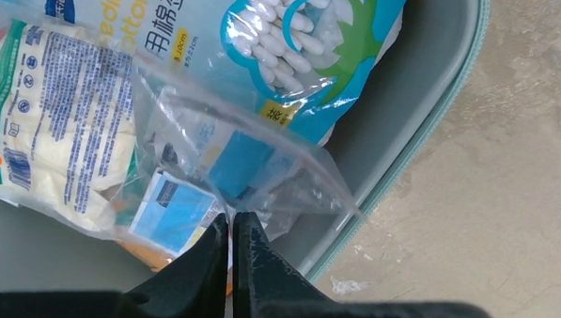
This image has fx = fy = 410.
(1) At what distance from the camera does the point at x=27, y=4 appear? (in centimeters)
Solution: Depth: 16.7 centimeters.
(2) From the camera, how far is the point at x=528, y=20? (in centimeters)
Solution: The point at x=528, y=20 sits about 21.0 centimeters away.
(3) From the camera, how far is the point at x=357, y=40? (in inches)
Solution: It's 6.1 inches away.
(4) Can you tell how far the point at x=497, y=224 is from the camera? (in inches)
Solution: The depth is 10.3 inches.
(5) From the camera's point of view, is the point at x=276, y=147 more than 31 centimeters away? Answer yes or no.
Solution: no
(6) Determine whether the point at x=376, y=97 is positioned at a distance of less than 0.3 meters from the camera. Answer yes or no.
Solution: yes
